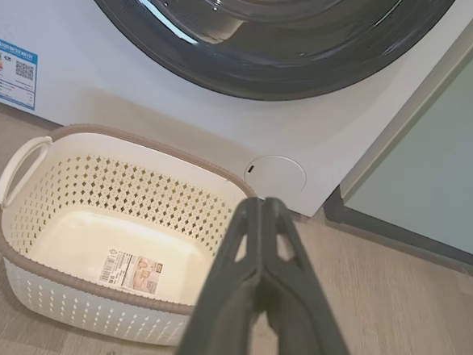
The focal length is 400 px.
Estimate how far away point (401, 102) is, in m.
0.597
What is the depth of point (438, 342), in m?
0.740
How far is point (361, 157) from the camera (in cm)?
67.5
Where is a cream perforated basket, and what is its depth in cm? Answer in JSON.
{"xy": [115, 207], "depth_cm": 61.3}
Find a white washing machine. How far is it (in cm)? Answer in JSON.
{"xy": [227, 18], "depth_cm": 51.2}
